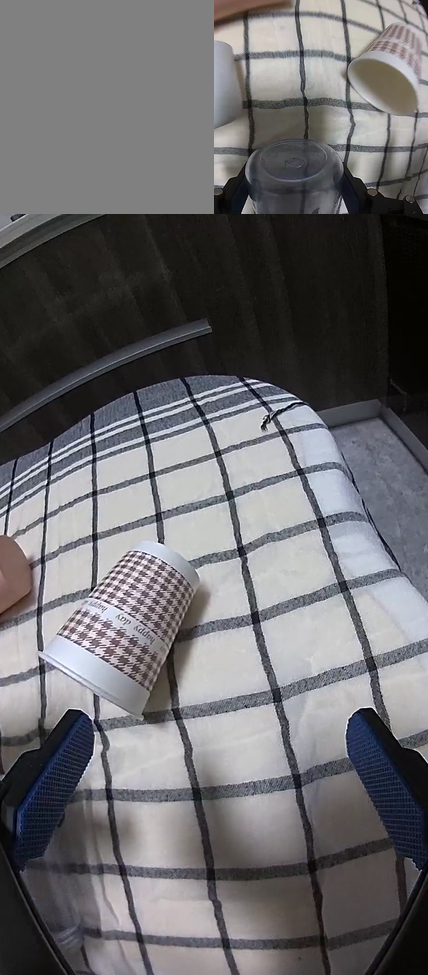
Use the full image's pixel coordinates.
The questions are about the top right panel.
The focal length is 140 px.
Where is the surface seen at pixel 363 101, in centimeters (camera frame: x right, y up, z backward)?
(4.9, 0.7, -15.8)

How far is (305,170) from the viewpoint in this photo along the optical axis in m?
0.08

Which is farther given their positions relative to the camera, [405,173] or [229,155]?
[405,173]

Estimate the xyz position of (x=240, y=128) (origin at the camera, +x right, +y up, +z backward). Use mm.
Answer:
(-83, -20, -126)

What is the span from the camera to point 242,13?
0.12 meters

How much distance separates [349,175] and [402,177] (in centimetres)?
15.7

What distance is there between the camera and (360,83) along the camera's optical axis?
143 mm

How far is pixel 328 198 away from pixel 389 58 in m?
0.10

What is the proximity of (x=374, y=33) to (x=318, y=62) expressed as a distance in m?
0.09

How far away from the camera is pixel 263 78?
0.13 metres

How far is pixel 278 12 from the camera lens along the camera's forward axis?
133 mm

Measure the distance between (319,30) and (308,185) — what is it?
152 mm

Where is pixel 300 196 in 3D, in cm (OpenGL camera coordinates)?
(-1.0, -4.9, -6.6)

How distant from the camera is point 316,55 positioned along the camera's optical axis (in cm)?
14.4

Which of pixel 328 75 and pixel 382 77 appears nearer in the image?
pixel 382 77

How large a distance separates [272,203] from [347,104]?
0.12 m

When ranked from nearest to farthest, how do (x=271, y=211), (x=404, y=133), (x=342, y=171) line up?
(x=271, y=211) < (x=342, y=171) < (x=404, y=133)

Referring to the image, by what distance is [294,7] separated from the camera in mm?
137

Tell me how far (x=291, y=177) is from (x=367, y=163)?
122mm

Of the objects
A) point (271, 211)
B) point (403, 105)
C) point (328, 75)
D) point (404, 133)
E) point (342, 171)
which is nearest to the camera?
point (271, 211)

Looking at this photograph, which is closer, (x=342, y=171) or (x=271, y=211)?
(x=271, y=211)

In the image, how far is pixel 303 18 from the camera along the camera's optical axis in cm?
14.0

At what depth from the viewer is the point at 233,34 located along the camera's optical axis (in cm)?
12.1
